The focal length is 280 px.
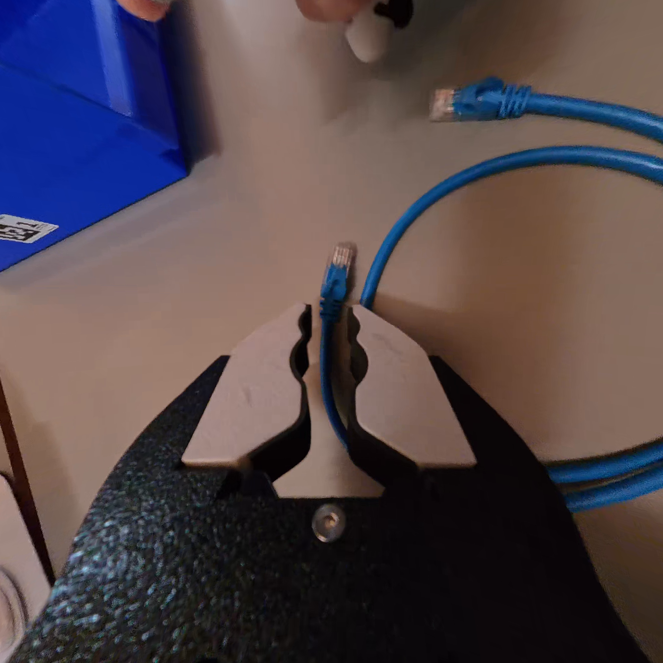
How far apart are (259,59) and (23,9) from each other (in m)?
0.233

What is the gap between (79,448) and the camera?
22.9 cm

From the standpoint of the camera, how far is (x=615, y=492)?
0.113 meters

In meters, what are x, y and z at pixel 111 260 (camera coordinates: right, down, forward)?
(-0.168, -0.054, 0.212)

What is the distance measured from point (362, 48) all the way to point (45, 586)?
446 millimetres

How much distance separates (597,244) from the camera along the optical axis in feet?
0.385

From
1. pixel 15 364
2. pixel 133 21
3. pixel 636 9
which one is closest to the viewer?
pixel 636 9

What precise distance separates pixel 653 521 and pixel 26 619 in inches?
18.31

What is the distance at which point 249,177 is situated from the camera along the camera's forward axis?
172mm

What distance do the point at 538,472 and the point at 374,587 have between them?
4.4 cm

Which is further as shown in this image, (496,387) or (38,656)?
(496,387)

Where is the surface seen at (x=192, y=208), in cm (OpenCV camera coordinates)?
(-9.4, -8.3, 18.7)

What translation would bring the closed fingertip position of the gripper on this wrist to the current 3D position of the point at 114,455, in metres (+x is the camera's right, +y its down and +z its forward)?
(-0.168, 0.107, 0.073)

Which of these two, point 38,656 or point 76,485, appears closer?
point 38,656

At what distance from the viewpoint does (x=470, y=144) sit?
132mm

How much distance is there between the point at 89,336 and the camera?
22.2 cm

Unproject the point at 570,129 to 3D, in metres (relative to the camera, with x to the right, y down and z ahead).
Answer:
(0.103, -0.087, 0.120)

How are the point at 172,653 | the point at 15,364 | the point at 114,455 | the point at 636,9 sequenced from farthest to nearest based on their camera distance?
the point at 15,364, the point at 114,455, the point at 636,9, the point at 172,653

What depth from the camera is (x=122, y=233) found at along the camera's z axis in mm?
208

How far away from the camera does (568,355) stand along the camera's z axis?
12.1cm

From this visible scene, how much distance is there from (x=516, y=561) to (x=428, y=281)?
0.378ft

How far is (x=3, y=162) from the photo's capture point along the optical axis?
0.137 meters

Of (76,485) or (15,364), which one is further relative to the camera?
(15,364)

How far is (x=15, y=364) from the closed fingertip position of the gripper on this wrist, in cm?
31.3

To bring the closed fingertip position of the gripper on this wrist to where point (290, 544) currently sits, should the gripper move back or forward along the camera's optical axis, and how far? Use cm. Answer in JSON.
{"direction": "back", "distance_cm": 9.7}

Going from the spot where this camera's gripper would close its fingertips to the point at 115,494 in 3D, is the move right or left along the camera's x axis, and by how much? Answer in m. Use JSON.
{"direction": "left", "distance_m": 0.044}

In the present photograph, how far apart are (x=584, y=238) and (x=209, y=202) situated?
0.204m
